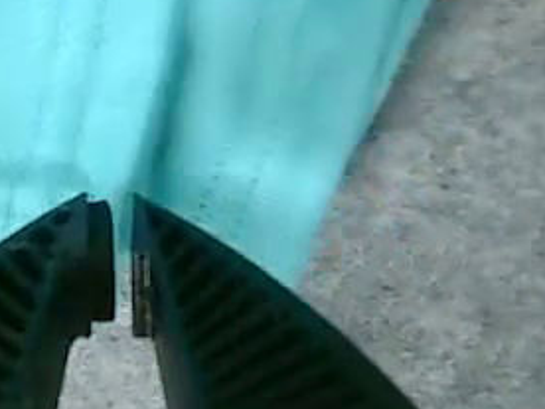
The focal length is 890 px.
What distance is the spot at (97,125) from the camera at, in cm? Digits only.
15.2
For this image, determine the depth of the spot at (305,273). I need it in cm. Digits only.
19.2
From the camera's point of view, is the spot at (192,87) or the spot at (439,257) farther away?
spot at (439,257)
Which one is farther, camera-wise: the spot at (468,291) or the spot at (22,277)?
spot at (468,291)
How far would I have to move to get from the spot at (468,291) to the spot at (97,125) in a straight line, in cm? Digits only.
9.0
